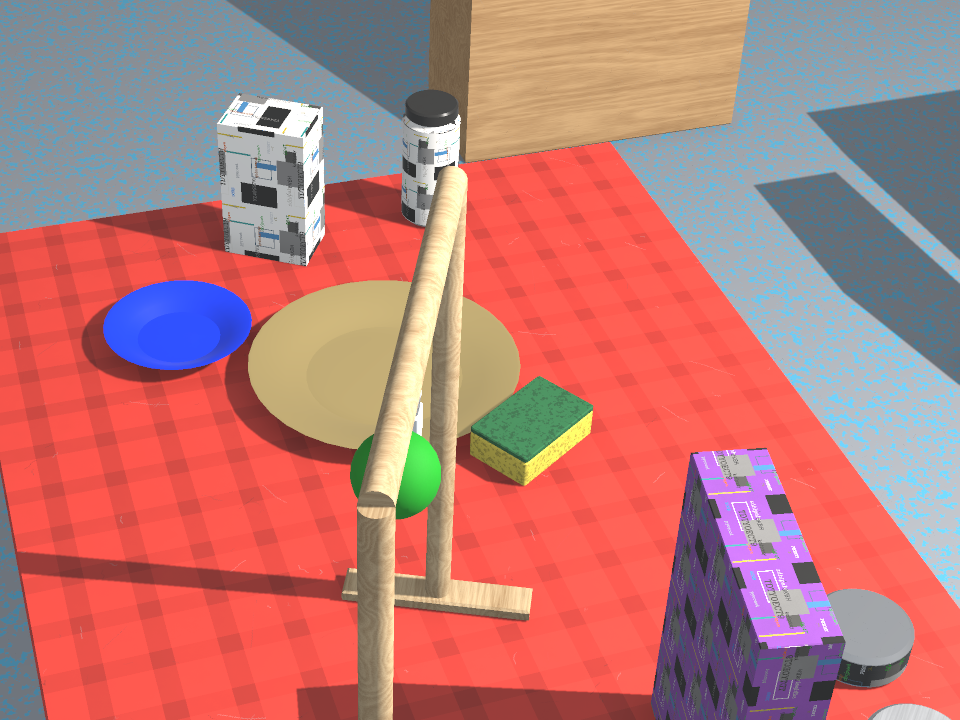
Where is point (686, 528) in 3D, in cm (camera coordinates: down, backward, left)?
(12.2, -122.6, -14.9)

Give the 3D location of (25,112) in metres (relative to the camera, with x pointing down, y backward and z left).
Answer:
(-0.508, -3.485, 0.933)

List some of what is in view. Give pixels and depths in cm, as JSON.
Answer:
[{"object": "jar", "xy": [427, 148], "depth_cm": 181.9}, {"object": "box", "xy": [743, 602], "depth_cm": 109.2}]

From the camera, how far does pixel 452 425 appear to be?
131.9 centimetres

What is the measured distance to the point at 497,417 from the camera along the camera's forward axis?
1.587 meters

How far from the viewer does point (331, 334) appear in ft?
5.652

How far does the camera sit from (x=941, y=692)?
1395 millimetres

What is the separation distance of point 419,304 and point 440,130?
0.783 m

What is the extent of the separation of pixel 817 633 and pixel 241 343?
0.780m

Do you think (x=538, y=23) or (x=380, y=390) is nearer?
(x=380, y=390)

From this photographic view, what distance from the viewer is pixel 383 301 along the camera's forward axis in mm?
1756

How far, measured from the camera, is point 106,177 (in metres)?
3.309

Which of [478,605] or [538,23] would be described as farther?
[538,23]

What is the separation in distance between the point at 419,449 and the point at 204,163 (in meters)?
2.467

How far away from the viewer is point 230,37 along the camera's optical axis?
376.8cm

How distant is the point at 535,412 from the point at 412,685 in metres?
0.324

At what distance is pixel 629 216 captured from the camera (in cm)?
192.3
